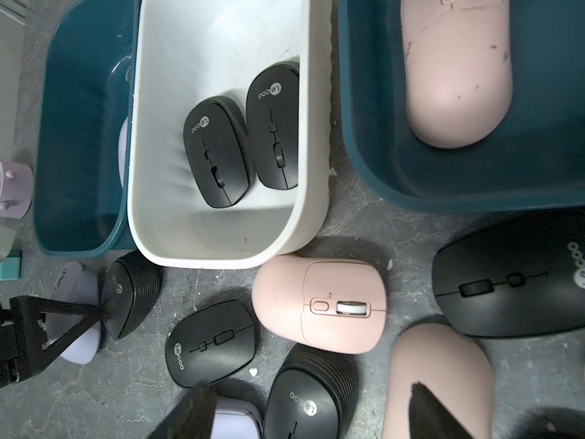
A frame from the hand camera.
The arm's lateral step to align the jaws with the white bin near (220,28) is 9.5 cm to the left.
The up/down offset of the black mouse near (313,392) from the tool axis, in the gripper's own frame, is 8.3 cm down.
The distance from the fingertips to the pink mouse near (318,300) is 9.1 cm.
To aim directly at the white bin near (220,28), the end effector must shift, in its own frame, up.
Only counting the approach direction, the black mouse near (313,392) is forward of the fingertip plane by 6.1 cm.
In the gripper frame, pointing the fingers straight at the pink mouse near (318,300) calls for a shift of 0.2 cm to the right and 3.2 cm down.
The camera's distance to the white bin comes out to 28.0 cm.
